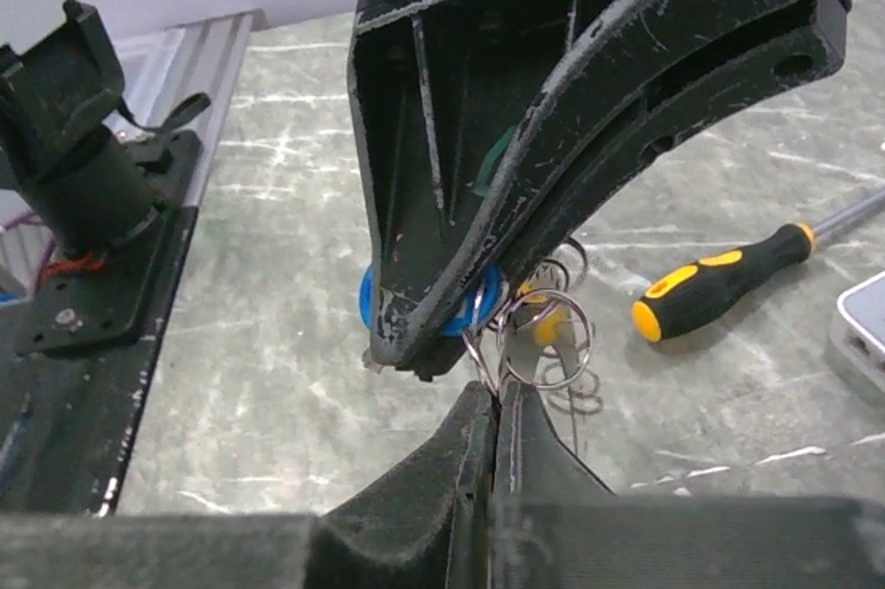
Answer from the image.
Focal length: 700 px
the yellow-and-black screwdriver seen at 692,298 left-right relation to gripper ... Right
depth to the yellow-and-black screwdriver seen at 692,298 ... 32.0 cm
